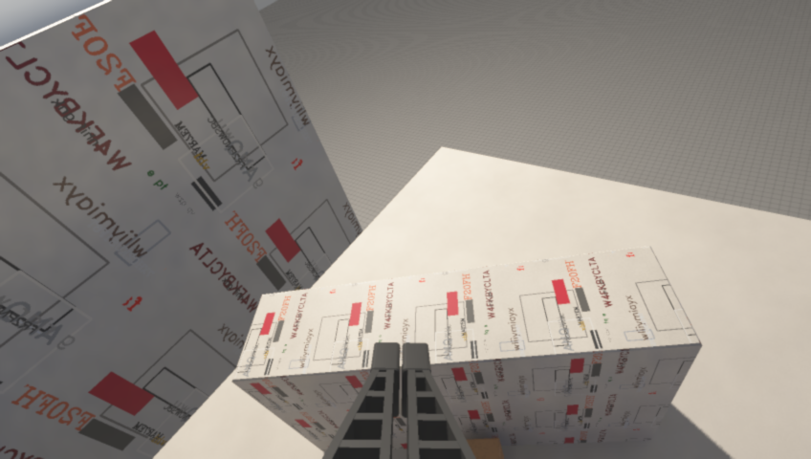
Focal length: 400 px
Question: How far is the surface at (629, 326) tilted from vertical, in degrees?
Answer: about 90°

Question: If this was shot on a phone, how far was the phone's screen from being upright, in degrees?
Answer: about 43°

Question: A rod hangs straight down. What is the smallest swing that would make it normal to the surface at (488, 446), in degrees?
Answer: about 0°

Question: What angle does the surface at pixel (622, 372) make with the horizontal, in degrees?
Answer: about 90°

